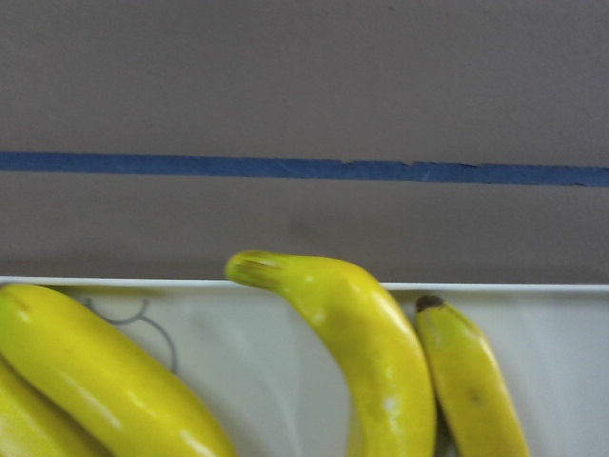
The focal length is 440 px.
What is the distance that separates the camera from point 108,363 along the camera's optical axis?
0.20m

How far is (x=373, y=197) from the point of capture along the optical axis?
0.23 metres

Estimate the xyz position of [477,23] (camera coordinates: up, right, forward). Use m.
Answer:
(0.105, 0.087, 0.224)

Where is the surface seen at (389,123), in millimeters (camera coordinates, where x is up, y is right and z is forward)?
(55, 43, 225)

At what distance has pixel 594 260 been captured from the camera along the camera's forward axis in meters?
0.22

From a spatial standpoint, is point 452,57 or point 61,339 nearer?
point 61,339

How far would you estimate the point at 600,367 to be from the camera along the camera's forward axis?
0.727 ft

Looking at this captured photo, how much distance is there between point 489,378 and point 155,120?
0.659 ft

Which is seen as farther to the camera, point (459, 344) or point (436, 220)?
point (436, 220)

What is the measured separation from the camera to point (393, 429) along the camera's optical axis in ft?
0.61

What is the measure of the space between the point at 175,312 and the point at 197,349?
0.02 metres

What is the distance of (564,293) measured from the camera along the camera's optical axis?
21.7 centimetres

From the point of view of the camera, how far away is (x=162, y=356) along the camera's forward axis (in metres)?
0.23

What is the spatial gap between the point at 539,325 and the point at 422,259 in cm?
6.7

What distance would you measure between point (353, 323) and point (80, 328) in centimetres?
12.7

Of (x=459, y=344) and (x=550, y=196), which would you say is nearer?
(x=459, y=344)

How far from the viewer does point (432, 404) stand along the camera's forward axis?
0.19 m

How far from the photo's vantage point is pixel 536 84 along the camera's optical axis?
22.4 cm

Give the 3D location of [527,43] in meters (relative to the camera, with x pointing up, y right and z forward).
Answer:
(0.095, 0.113, 0.223)

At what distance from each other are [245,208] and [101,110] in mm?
90
